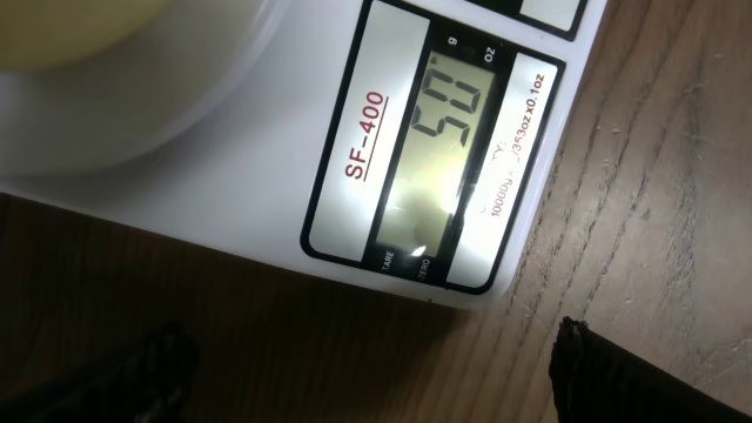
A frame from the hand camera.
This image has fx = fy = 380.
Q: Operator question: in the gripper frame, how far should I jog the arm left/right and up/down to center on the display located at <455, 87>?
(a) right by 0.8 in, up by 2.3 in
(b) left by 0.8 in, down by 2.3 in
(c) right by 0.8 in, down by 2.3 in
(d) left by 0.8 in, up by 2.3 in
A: (a)
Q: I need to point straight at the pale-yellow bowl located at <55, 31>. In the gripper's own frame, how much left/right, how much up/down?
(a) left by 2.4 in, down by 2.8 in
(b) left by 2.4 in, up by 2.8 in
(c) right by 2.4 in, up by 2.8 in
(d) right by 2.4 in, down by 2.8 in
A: (b)
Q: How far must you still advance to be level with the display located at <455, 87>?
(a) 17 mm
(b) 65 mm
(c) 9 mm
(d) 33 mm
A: (d)
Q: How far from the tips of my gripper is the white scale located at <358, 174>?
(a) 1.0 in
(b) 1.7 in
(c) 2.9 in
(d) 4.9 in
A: (b)
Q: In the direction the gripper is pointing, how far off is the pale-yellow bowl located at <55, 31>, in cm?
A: 1.1 cm.
